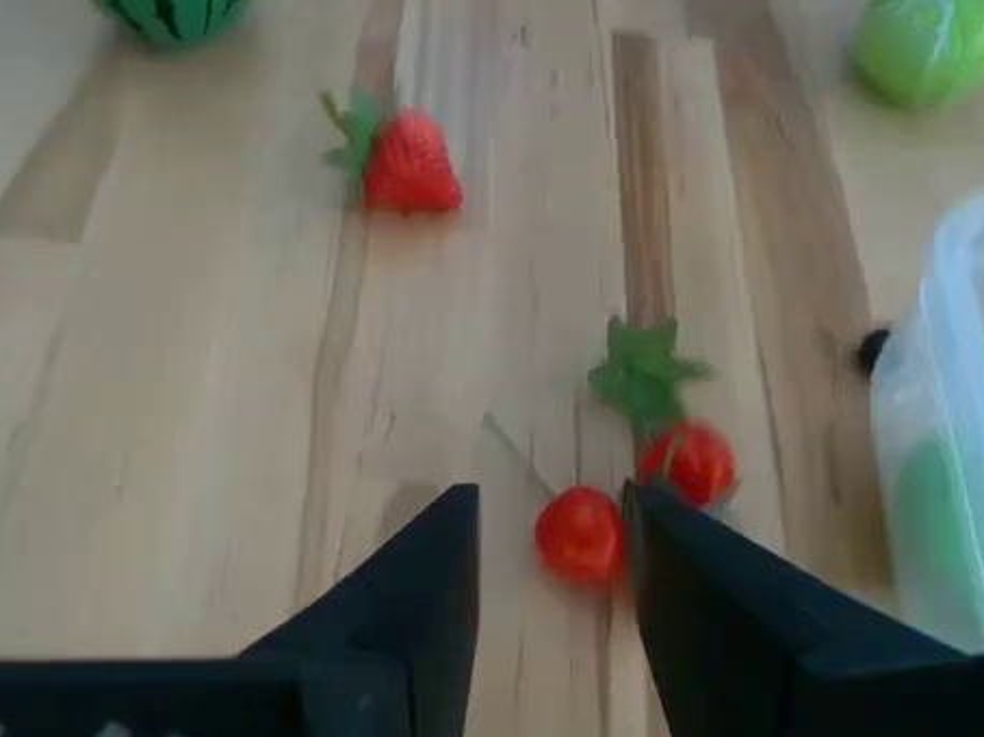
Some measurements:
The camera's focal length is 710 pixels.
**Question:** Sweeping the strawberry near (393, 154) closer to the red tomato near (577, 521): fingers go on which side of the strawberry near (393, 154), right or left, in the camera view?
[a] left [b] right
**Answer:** [a] left

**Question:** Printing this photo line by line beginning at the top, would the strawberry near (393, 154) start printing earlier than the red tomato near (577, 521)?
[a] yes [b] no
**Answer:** [a] yes

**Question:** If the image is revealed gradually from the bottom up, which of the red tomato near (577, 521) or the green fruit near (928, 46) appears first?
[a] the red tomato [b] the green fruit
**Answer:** [a] the red tomato

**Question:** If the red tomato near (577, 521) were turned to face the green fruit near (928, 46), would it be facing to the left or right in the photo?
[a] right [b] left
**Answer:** [a] right

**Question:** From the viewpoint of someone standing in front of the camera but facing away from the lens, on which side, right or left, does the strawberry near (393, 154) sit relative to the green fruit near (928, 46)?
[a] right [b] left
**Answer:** [b] left

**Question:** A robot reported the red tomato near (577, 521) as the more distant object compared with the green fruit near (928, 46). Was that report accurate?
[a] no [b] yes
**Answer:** [a] no

